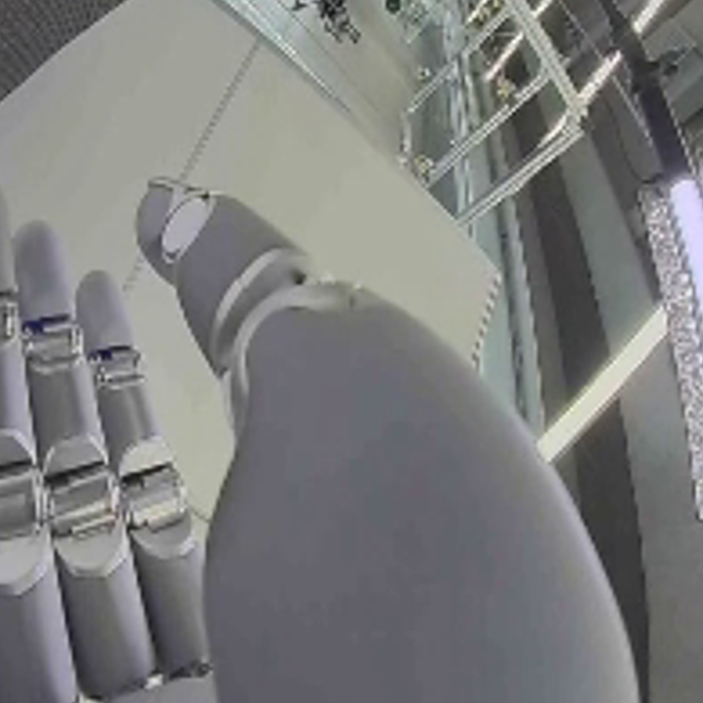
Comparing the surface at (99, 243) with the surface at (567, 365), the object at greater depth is the surface at (567, 365).
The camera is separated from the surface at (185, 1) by 1.26 m.
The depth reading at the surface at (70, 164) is 1.06 m.
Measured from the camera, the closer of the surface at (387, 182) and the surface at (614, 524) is the surface at (387, 182).
